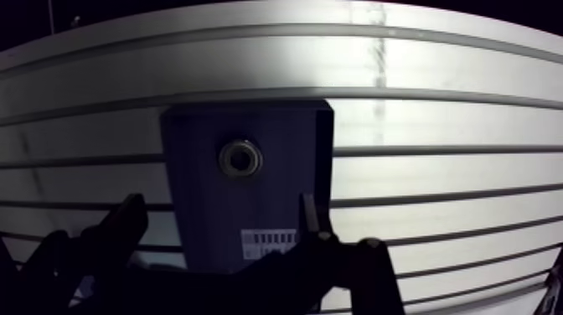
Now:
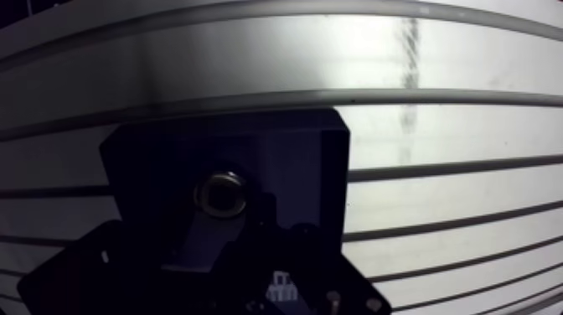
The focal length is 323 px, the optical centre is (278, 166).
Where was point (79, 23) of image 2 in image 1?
[144, 30]
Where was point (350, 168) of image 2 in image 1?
[335, 144]
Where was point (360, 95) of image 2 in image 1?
[344, 92]
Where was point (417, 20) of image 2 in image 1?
[384, 39]
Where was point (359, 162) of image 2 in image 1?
[343, 141]
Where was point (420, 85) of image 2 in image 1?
[387, 85]
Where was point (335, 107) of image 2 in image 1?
[325, 99]
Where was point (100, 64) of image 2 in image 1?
[158, 61]
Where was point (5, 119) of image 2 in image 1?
[69, 99]
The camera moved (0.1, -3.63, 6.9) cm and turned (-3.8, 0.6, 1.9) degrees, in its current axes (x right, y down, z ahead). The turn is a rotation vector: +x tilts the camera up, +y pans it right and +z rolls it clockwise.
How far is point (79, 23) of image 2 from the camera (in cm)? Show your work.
Same point in image 1: (144, 30)
Lens distortion: too large to triangulate
Depth by eye ≈ 14.1 cm
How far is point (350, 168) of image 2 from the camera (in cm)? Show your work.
Same point in image 1: (335, 144)
Lens distortion: small
Without the rotation = (335, 144) rotated by (3.8, -0.6, -1.9) degrees = (331, 121)
Disparity in y = 121 - 168 = -47 px
Pixels from centre = 121 - 166 = -45 px
Depth = (focal length · move down - pixels from centre · move ahead) / disparity = (323 · (-3.63) - (-45) · 6.9) / (-47) = (-1172.49 - (-310.5)) / (-47) = -861.99 / (-47) = 18.3 cm
